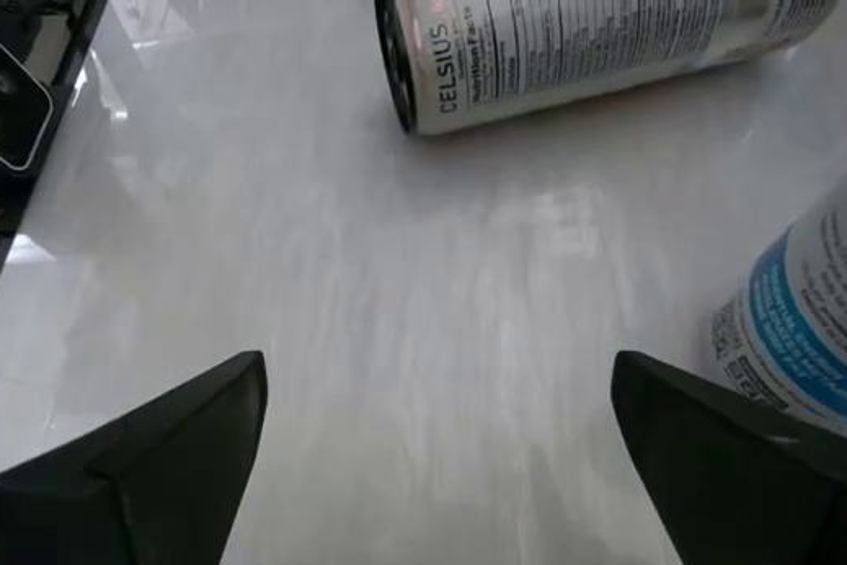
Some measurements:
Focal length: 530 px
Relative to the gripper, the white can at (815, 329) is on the right.
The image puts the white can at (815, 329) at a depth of 11.6 centimetres.
